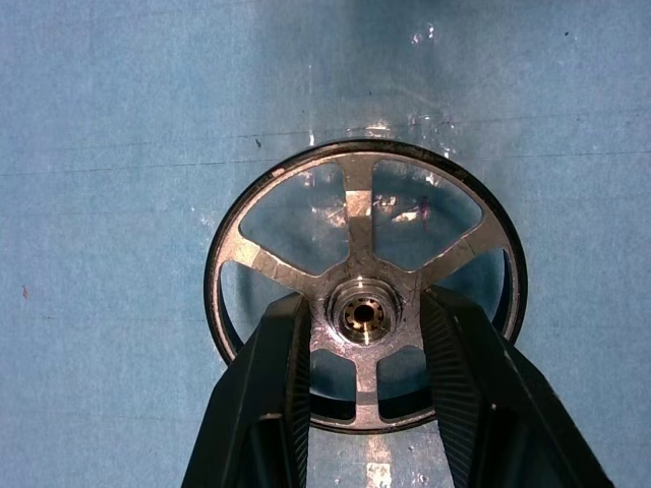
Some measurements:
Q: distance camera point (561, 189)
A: I'd estimate 12.4 centimetres.
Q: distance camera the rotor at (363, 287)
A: I'd estimate 9.4 centimetres.
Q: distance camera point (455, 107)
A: I'd estimate 12.9 centimetres.
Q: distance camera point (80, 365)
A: I'd estimate 14.3 centimetres.
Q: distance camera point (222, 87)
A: I'd estimate 13.2 centimetres.
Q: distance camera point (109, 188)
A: I'd estimate 13.8 centimetres.
